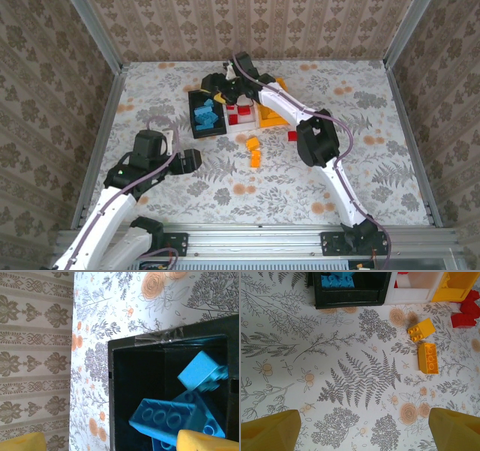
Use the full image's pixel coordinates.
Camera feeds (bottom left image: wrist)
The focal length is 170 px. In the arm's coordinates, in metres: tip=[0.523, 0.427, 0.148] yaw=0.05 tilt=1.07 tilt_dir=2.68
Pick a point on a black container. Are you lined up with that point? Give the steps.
Black container: at (143, 342)
Spot straight below the gripper: (190, 418)
Error right in the picture ≈ -0.021 m
Error up in the picture ≈ 0.059 m
Picture right, in the arm's axes = (cos(yaw), sin(yaw)) = (cos(0.05), sin(0.05)) = (0.999, 0.050)
Picture up, in the arm's axes = (-sin(yaw), cos(yaw)) = (-0.050, 0.999)
Move = error right × picture right + error up × picture up = -0.021 × (0.999, 0.050) + 0.059 × (-0.050, 0.999) = (-0.024, 0.058) m
Target = tip + move = (0.523, 0.427) + (-0.024, 0.058) = (0.499, 0.485) m
Distance to move = √((-0.024)² + 0.058²) = 0.063 m
Lined up (within 0.02 m)? 0.063 ≥ 0.02, so no
